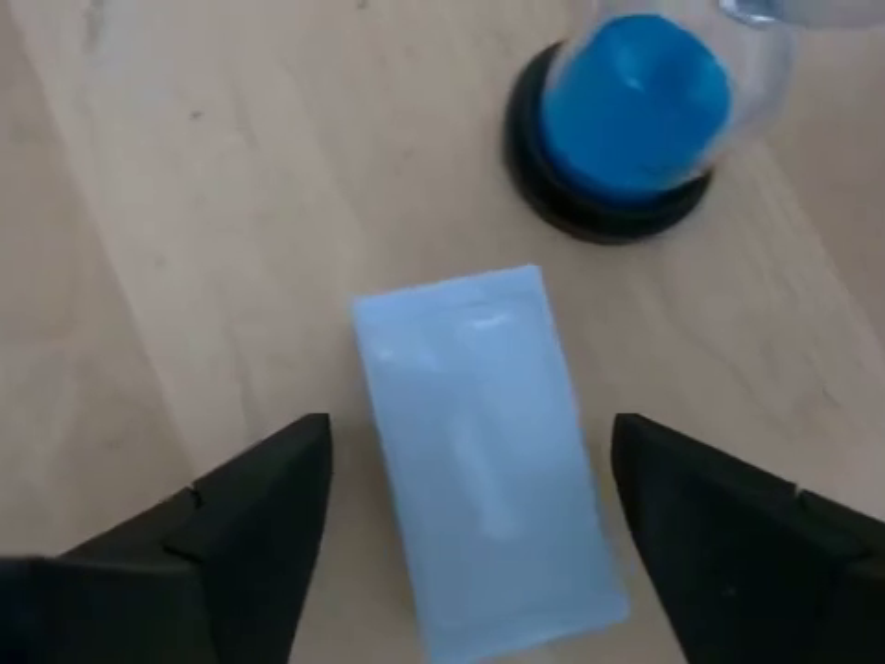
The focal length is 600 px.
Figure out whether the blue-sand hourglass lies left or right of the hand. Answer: right
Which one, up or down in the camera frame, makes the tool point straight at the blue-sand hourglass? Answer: up
